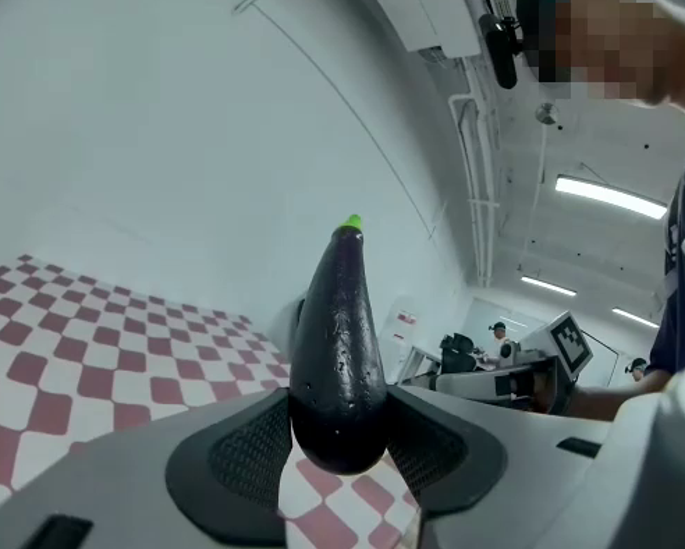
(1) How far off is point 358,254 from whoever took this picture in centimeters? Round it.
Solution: 14 centimeters
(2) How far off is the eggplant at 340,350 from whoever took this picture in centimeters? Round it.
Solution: 10 centimeters
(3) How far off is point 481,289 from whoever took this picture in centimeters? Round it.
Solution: 466 centimeters
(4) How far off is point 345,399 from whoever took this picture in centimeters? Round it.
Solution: 9 centimeters
